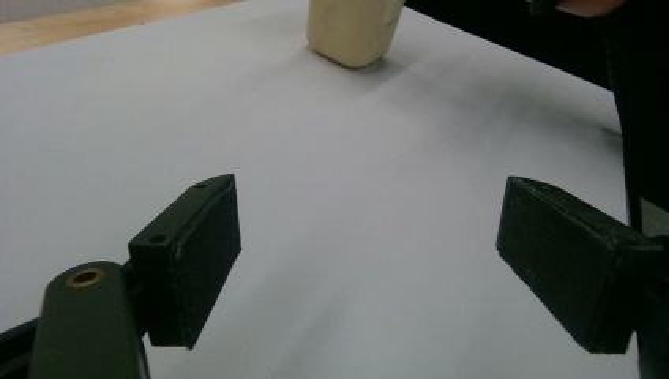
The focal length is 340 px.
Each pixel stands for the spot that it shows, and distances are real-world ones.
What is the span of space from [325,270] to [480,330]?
0.09 m

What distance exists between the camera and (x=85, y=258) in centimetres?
17.6

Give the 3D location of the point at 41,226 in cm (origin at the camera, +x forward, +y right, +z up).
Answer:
(18.3, -15.7, -2.0)

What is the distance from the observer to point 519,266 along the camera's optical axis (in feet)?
0.31

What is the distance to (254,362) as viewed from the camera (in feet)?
0.52

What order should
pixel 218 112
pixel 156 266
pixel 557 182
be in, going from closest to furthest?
1. pixel 156 266
2. pixel 218 112
3. pixel 557 182

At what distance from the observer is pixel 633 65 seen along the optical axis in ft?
1.01

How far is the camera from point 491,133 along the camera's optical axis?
1.138 feet

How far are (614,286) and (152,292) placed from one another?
9.2 cm

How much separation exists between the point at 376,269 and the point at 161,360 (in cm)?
12.0

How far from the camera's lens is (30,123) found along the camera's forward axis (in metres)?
0.23

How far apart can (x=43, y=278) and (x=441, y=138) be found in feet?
0.99

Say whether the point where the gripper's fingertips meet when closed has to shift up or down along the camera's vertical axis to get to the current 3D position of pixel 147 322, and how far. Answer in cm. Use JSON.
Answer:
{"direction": "down", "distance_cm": 1.9}

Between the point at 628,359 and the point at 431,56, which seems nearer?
the point at 628,359

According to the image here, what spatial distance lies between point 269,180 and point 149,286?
0.582 ft

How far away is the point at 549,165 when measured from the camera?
33.0 cm

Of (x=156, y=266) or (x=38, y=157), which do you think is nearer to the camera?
(x=156, y=266)

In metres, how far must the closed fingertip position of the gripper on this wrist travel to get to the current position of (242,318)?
0.10

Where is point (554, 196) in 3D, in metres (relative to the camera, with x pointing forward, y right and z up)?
(0.086, 0.056, -0.002)

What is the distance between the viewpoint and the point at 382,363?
0.17 meters

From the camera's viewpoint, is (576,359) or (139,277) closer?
(139,277)

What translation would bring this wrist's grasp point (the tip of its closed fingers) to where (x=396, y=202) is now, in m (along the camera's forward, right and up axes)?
(0.139, 0.036, -0.002)

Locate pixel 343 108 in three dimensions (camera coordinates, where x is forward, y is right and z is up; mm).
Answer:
(325, 8, 77)

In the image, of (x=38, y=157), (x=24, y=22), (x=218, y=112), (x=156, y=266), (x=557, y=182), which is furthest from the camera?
(x=24, y=22)

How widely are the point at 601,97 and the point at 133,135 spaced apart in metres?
0.56

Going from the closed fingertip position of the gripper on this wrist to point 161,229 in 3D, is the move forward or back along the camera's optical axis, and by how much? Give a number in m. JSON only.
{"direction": "back", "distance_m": 0.044}

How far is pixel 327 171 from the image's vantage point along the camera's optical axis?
26.1 centimetres
